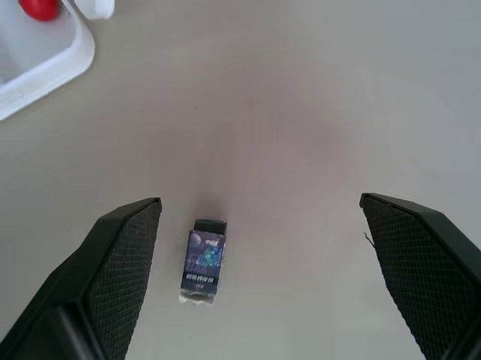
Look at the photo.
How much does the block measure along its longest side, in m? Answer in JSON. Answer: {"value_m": 0.041}
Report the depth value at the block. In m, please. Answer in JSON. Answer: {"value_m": 0.141}
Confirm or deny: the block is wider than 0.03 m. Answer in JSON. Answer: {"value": false}
